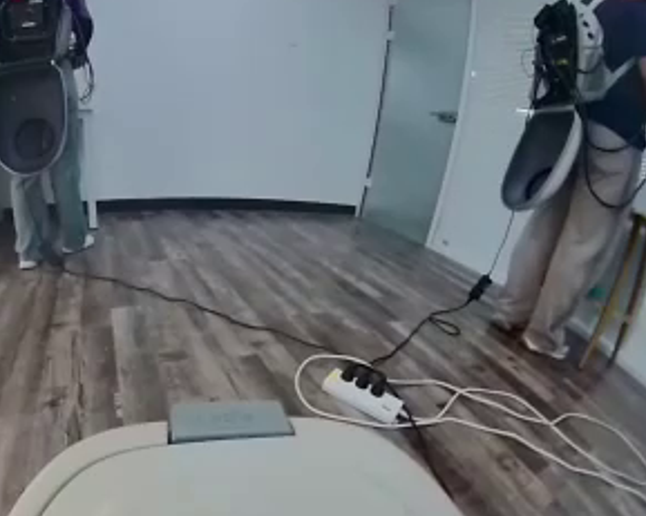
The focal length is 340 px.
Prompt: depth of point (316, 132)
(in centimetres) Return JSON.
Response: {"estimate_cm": 314}

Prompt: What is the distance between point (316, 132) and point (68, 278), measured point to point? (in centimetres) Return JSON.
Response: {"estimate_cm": 251}

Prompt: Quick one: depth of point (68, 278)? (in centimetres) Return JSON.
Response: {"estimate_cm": 114}

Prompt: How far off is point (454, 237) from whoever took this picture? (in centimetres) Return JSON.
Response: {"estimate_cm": 275}

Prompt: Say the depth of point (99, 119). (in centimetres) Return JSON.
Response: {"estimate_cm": 215}

